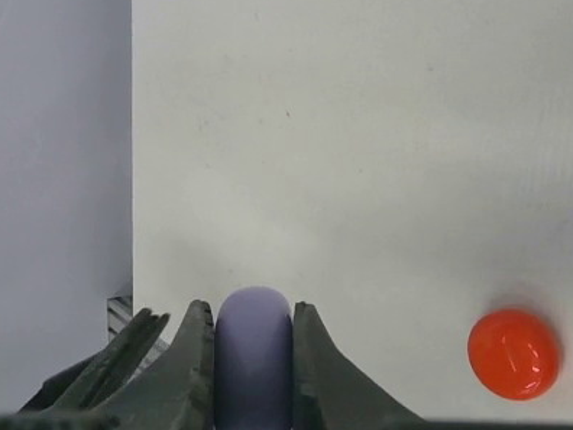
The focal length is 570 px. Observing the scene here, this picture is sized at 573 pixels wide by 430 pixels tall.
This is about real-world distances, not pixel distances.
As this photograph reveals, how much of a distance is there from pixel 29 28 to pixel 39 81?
0.200 feet

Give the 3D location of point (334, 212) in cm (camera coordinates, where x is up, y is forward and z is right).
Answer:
(0.2, 41.7, 3.5)

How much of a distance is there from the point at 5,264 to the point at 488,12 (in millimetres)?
620

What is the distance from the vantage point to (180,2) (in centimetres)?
56.2

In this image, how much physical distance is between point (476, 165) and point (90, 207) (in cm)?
56.4

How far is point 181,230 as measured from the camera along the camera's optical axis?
0.599 m

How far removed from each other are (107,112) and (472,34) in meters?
0.539

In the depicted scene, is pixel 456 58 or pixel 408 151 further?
pixel 408 151

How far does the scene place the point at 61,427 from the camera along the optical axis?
0.108 ft

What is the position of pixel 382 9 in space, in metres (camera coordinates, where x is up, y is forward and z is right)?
(0.131, 0.370, 0.061)

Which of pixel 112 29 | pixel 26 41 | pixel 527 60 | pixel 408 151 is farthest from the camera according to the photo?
pixel 112 29

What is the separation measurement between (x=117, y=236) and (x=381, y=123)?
0.511 m

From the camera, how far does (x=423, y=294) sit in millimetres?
361

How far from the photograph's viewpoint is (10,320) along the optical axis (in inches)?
27.85

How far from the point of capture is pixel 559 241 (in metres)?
0.292

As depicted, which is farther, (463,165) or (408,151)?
(408,151)

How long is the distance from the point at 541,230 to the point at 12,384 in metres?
0.691

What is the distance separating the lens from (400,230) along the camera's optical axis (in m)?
0.373

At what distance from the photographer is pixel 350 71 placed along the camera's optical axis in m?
0.396

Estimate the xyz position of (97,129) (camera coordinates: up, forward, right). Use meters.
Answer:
(0.112, 0.736, -0.248)

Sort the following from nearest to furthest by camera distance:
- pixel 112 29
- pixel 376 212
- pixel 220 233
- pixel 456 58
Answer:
pixel 456 58 < pixel 376 212 < pixel 220 233 < pixel 112 29

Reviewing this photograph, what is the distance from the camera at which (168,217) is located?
2.025 ft
